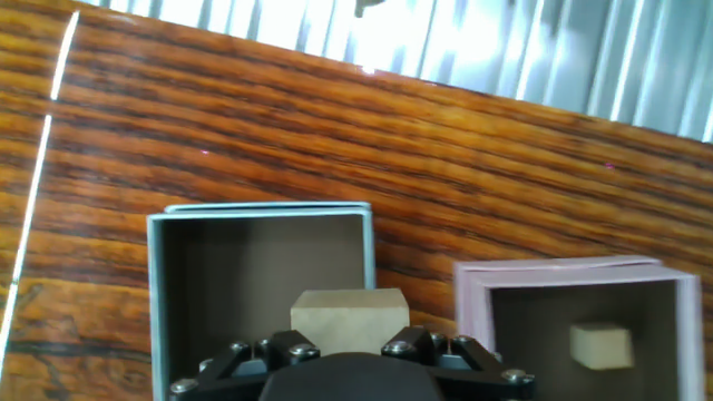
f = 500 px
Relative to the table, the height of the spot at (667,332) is 1.8 in.
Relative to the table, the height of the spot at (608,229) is 0.0 in.
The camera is 15.8 in above the table.
